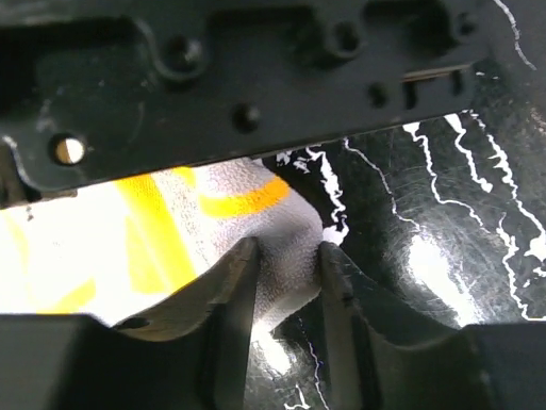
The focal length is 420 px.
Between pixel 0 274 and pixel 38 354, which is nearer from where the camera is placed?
pixel 38 354

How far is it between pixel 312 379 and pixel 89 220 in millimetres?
116

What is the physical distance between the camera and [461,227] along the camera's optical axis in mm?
160

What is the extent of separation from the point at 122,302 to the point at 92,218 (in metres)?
0.04

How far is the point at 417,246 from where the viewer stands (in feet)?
0.54

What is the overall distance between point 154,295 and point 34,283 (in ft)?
0.20

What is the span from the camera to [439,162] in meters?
0.16

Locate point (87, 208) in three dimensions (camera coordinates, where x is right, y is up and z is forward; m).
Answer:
(-0.080, -0.001, 0.182)

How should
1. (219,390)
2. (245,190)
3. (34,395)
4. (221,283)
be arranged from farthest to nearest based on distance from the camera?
1. (245,190)
2. (221,283)
3. (219,390)
4. (34,395)

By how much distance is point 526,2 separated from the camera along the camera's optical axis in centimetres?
15.7

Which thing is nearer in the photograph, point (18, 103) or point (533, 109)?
point (18, 103)

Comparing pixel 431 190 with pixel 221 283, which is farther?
pixel 431 190

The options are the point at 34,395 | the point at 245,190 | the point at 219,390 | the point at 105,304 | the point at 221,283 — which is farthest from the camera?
the point at 105,304

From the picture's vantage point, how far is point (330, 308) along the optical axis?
107 mm

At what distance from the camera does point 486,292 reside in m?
0.16

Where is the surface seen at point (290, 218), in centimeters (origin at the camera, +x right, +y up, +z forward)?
(0.6, -0.5, 14.7)

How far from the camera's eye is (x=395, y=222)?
16.6cm

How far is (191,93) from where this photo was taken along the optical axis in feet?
0.16

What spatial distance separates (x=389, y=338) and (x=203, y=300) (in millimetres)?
43

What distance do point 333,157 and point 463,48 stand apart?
110 mm

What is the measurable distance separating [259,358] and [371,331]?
4.64 inches

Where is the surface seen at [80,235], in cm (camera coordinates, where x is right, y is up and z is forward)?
(-8.4, -1.3, 18.4)

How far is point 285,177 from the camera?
0.580ft
